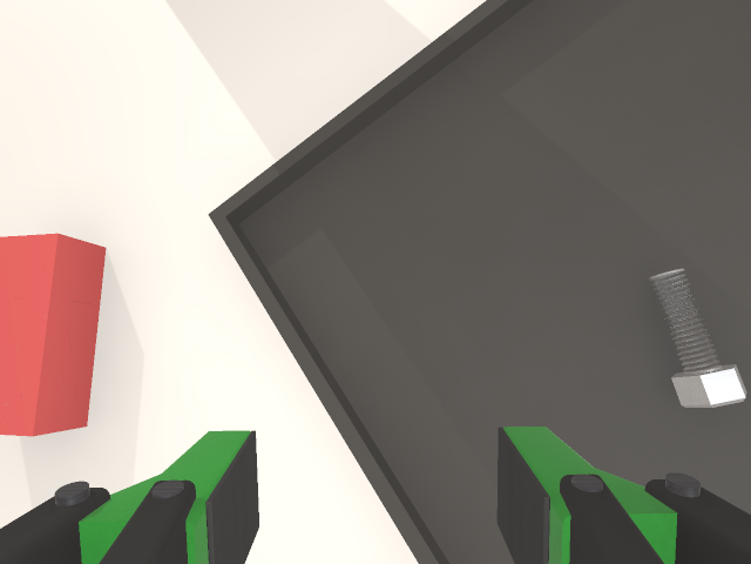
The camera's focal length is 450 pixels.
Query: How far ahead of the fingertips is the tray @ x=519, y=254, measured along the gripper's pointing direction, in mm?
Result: ~63 millimeters.
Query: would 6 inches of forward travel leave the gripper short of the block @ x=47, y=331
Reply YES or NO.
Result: NO.
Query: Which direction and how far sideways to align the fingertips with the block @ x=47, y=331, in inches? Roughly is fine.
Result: 5 inches left.
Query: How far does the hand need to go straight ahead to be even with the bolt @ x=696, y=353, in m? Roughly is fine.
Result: ~0.03 meters.
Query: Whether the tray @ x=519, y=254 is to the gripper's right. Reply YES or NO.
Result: YES.
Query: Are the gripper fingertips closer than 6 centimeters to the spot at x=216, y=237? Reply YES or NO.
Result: NO.
